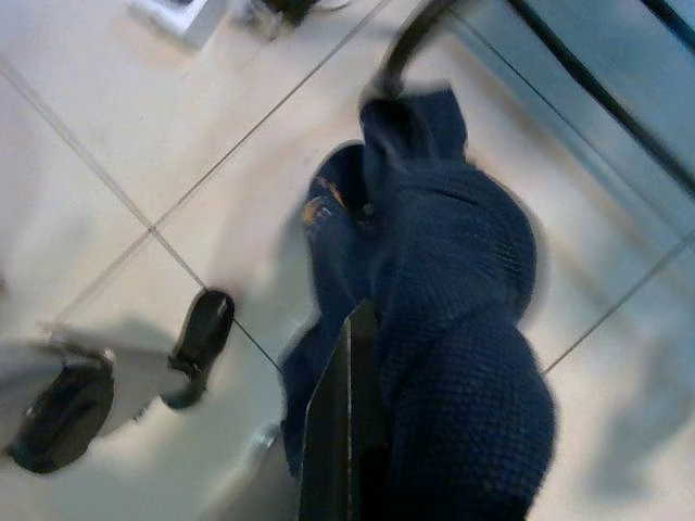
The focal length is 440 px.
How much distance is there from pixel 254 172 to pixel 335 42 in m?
0.234

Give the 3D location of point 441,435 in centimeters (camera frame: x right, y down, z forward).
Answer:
(1.3, 2.5, 6.1)

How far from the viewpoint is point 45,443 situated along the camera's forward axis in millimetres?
341

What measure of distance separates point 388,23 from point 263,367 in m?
0.557

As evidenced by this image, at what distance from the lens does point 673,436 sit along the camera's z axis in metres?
0.624

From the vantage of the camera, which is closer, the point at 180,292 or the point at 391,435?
the point at 391,435

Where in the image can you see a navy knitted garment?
[455, 326]

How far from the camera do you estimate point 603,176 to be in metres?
0.642

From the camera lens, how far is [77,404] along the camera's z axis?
1.167ft

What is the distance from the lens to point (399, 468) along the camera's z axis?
6.2 cm

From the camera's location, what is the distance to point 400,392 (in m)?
0.068

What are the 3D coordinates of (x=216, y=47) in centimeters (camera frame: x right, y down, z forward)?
(-20.6, -32.7, 68.6)

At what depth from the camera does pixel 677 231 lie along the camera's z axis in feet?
2.092

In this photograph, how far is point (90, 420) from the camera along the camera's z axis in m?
0.379

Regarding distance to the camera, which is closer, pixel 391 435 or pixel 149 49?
pixel 391 435

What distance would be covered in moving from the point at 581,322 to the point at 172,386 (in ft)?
1.891

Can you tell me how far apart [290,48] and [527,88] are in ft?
1.195
